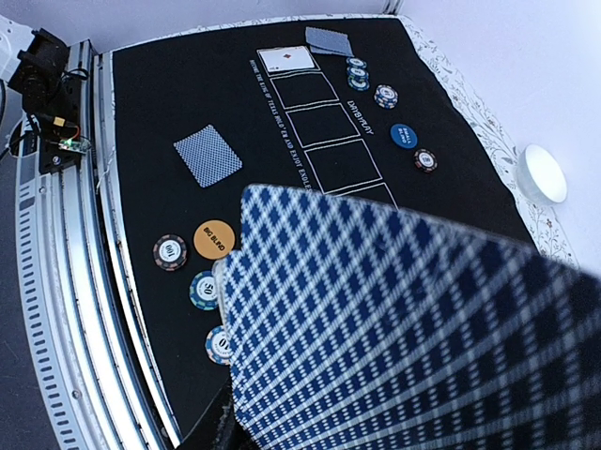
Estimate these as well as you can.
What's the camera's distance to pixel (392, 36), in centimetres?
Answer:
It's about 60.2 cm away.
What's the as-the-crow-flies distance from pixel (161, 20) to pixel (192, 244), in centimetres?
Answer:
48.9 cm
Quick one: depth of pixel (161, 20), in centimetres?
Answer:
51.3 cm, roughly.
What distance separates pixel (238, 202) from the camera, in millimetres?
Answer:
Somewhere near 389 mm.
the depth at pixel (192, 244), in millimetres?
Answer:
It's about 358 mm away.
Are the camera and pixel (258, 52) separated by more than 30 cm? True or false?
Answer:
true
